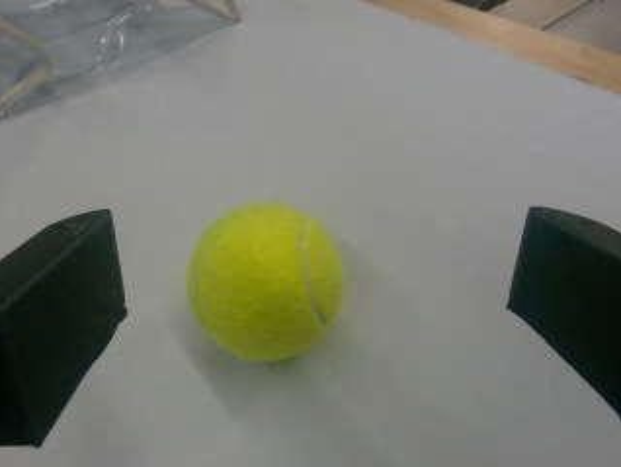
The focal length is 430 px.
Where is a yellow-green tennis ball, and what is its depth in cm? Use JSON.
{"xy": [264, 286], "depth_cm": 15.3}
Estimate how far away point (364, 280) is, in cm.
22.1
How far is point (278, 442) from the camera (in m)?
0.174
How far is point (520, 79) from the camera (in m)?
0.329
